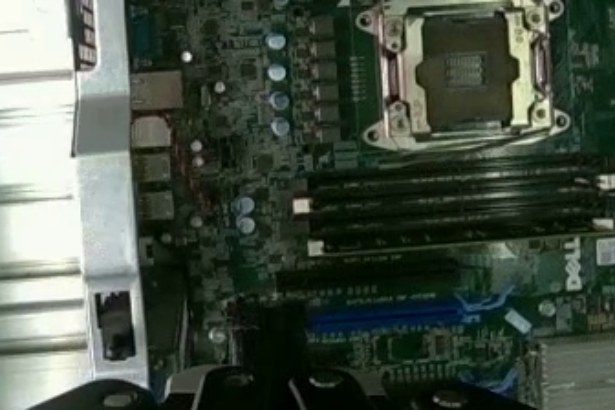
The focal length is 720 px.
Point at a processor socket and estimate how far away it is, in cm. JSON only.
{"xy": [465, 59], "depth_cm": 35.0}
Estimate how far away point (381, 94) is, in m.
0.349
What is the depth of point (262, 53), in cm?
35.0
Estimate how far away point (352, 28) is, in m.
0.350
